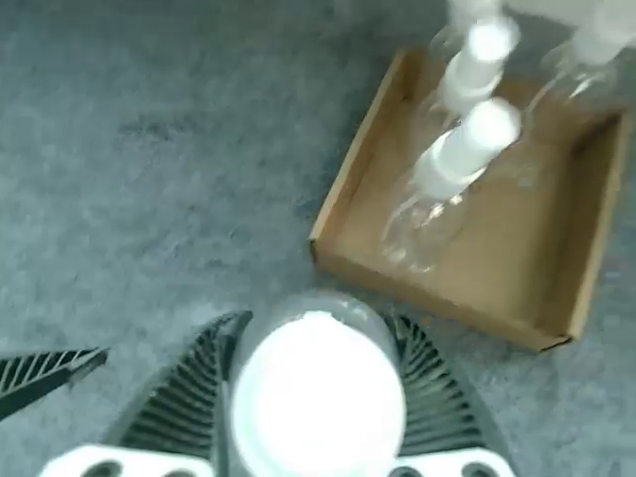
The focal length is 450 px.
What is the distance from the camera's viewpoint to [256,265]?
0.297 m

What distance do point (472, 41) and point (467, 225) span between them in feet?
0.495

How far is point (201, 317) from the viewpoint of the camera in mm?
285

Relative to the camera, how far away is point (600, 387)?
255mm

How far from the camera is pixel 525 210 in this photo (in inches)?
11.85

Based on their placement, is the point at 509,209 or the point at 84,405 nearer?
the point at 84,405

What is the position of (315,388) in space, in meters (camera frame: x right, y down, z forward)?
(-0.002, 0.025, 0.076)

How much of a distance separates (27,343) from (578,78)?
1.154 ft

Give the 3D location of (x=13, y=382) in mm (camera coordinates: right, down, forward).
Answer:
(-111, 50, 157)

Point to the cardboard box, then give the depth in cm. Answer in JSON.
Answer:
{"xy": [354, 189], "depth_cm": 30.4}

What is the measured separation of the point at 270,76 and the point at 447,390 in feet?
1.051

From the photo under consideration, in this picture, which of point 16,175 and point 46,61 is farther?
point 46,61

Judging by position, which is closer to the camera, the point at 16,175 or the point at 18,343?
the point at 18,343

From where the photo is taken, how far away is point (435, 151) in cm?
17.4

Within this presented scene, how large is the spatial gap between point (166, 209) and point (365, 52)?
0.200m

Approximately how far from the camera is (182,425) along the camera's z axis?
0.084 m

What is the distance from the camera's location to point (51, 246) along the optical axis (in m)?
0.311

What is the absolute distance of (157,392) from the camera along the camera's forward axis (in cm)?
8.8
